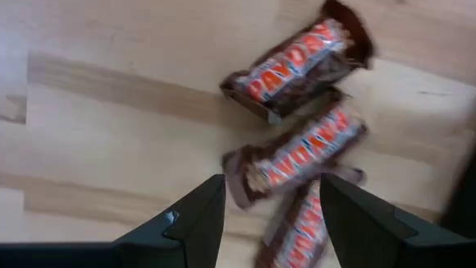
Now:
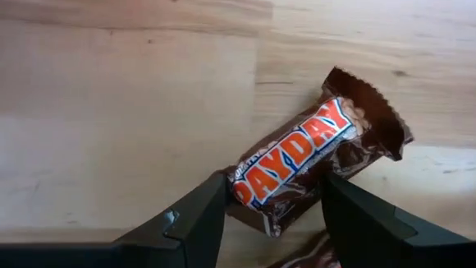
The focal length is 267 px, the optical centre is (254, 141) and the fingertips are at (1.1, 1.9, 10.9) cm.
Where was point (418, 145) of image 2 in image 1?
[401, 65]
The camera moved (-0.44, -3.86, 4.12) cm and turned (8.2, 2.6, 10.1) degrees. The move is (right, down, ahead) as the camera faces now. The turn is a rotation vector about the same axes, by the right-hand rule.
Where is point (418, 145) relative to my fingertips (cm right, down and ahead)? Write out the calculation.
Match in image 1: (401, 65)
Lens distortion: small
Corrected for the turn = (401, 65) rotated by (-8.2, -2.6, -10.1) degrees = (370, 84)
Shift in y = 84 - 145 = -61 px
Pixels from centre = 84 - 141 = -57 px
Depth = (focal length · move down - pixels from centre · move ahead) / shift = (267 · (-3.86) - (-57) · 4.12) / (-61) = (-1030.62 - (-234.84)) / (-61) = -795.78 / (-61) = 13.0 cm
Right of the camera = (x - centre x) · depth / focal length = (418 - 254) · 13.0 / 267 = 8.0 cm
Down from the camera = (y - centre y) · depth / focal length = (145 - 141) · 13.0 / 267 = 0.2 cm
From the fingertips = (right, down, depth) - fingertips = (8.0, 0.2, 13.0) - (1.1, 1.9, 10.9) = (6.9, -1.7, 2.1) cm
Between the fingers? no
